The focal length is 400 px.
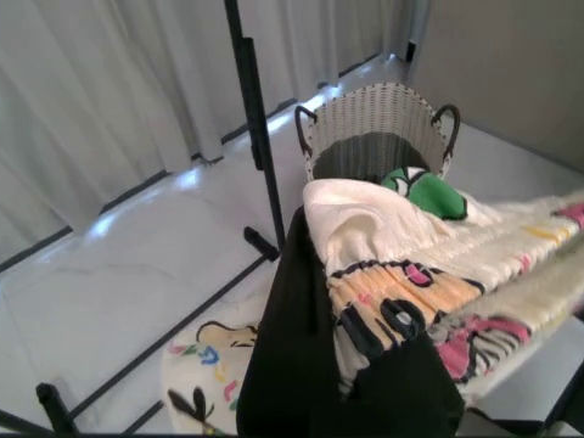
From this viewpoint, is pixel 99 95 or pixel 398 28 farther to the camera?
pixel 398 28

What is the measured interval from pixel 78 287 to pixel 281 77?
44.24 inches

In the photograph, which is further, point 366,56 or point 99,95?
point 366,56

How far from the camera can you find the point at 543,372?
99.4 cm

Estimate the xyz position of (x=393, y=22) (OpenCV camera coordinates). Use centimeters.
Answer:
(49.3, -95.1, 189.8)

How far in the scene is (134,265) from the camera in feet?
4.279

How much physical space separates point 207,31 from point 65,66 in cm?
46.0

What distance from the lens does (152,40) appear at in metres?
1.211

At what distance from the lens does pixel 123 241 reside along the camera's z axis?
4.502 ft

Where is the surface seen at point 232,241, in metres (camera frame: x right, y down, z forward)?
(-0.199, 0.077, 1.340)

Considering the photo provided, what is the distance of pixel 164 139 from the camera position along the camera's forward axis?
56.78 inches

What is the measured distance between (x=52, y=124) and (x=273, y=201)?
77.1 cm

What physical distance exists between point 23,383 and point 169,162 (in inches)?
33.12

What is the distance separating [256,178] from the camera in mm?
1533

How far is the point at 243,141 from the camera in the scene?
5.489ft

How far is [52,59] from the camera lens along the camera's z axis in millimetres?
1121

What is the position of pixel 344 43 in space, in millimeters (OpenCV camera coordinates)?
(245, -807, 1804)

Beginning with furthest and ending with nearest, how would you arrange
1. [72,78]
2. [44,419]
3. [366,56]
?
[366,56], [72,78], [44,419]

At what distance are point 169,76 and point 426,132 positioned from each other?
84.2cm

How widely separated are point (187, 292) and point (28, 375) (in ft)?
1.585

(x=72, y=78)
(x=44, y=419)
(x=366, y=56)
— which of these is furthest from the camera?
(x=366, y=56)

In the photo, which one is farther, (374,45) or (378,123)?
(374,45)

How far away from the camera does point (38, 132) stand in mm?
1187
